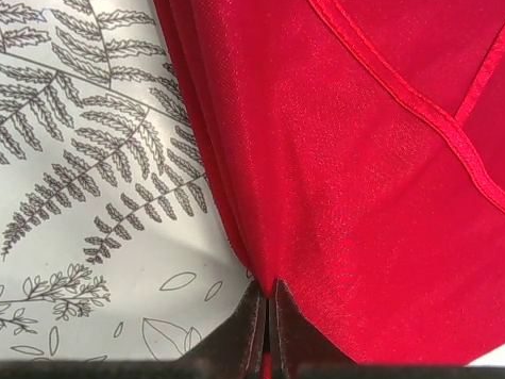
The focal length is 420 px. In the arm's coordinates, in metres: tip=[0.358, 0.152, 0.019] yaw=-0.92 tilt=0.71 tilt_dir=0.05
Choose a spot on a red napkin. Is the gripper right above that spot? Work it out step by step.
Red napkin: pixel (403, 133)
Spot straight below the gripper: (261, 284)
Gap right in the image ~ 0.061 m
Gap up in the image ~ 0.052 m
Image right, in the arm's axes = (cos(yaw), sin(yaw)) = (cos(-0.92), sin(-0.92)) = (0.606, -0.796)
Image up, in the arm's axes = (-sin(yaw), cos(yaw)) = (0.796, 0.606)
Move = gap right * image right + gap up * image up = 0.061 * (0.606, -0.796) + 0.052 * (0.796, 0.606) = (0.078, -0.017) m
New position = tip + move = (0.358, 0.152) + (0.078, -0.017) = (0.436, 0.135) m
Distance to move = sqrt(0.078**2 + (-0.017)**2) = 0.080 m
Lined up (within 0.02 m)? 0.080 >= 0.02, so no
